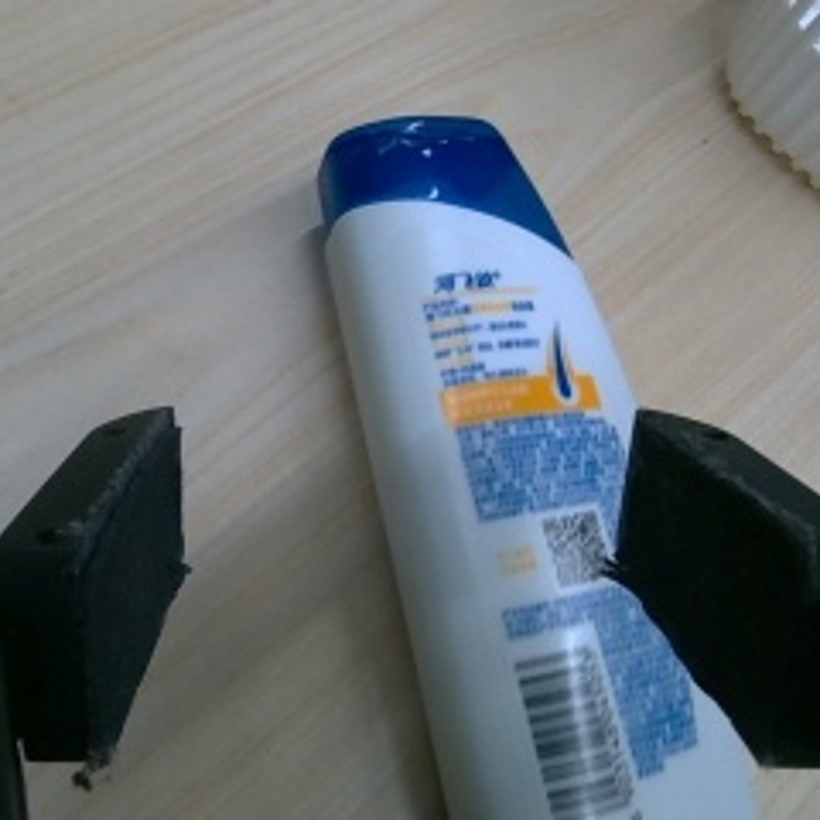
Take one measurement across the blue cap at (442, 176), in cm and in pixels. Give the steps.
True span ≈ 4.6 cm
Edge pixels: (323, 164), (531, 186)
Span in the image = √((531 − 323)² + (186 − 164)²) = 209 px
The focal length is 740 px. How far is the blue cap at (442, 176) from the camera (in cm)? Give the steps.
Depth = focal length × true span / span in the image = 740 × 4.6 / 209 = 16.3 cm
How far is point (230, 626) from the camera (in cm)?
15.6
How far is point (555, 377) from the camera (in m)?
0.145
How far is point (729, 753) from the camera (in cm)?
13.0
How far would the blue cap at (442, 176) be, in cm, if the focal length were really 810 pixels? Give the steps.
Depth = focal length × true span / span in the image = 810 × 4.6 / 209 = 17.8 cm
